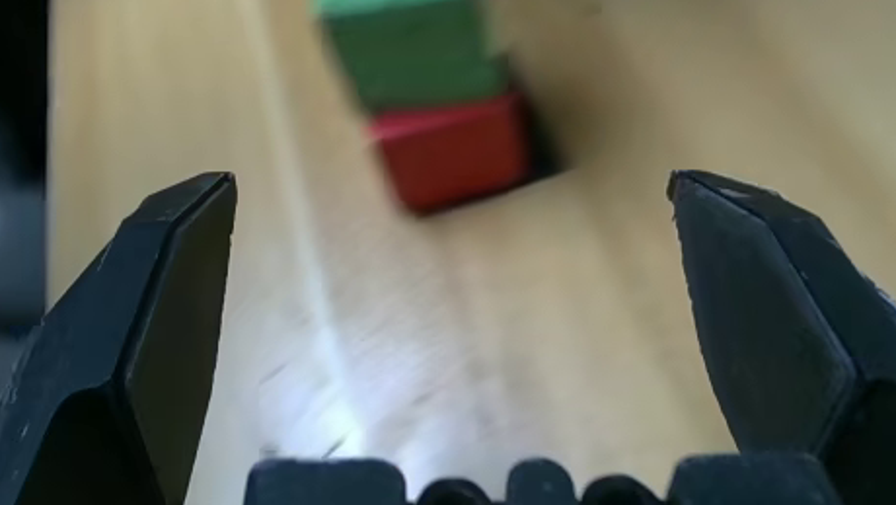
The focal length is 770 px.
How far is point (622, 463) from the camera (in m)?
0.184
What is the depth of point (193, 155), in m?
0.275
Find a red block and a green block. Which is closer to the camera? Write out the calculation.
Red block: at (450, 155), depth: about 21.6 cm
Green block: at (408, 34), depth: about 18.4 cm
Comparison: 18.4 < 21.6
Closer to the camera: green block
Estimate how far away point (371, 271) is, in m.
0.231
